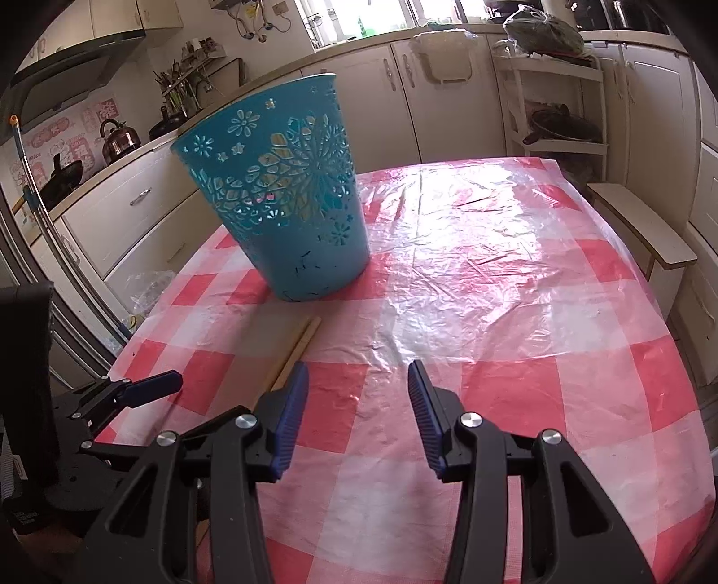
Prompt: Tell me if pixel (x=317, y=406) is beyond 0.4 m from the camera.
Response: No

Prompt: Distance of pixel (x=167, y=181) from the lens?
Response: 1.009 m

Prompt: From this vantage point, how far off is pixel (x=486, y=174)?
Response: 0.300 m

Prompt: depth from camera for pixel (x=483, y=375)
Response: 0.133 m

Prompt: Give an estimate of the distance between pixel (x=486, y=174) and pixel (x=317, y=406).
Response: 0.326 m

Prompt: Of pixel (x=273, y=271) and pixel (x=149, y=342), which has the smaller depth?
Response: Pixel (x=273, y=271)

